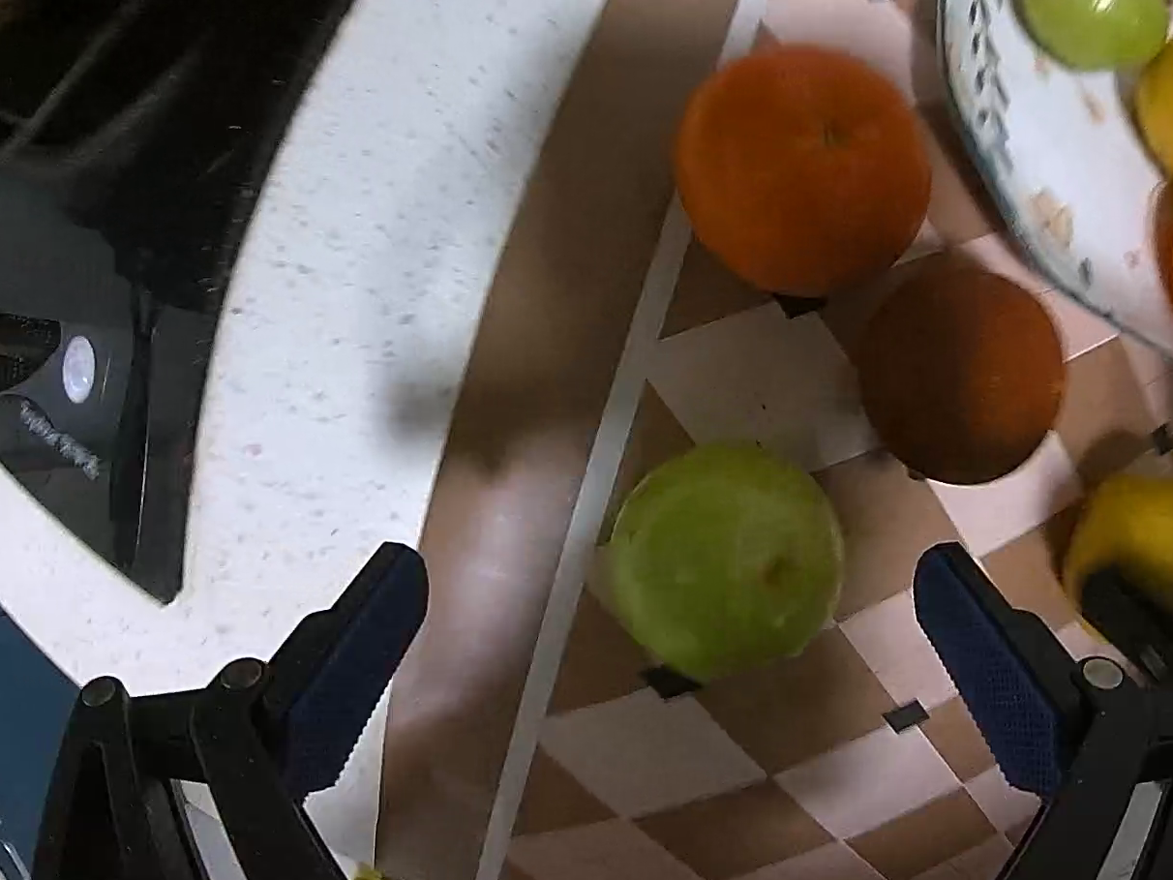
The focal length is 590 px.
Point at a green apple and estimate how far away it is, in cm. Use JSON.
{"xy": [725, 543], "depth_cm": 10.6}
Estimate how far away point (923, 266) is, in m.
0.17
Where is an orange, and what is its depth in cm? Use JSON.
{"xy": [800, 159], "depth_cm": 11.4}
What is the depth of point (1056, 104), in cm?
16.2
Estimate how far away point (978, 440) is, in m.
0.12
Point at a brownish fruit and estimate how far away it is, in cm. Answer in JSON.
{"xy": [962, 373], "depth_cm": 11.8}
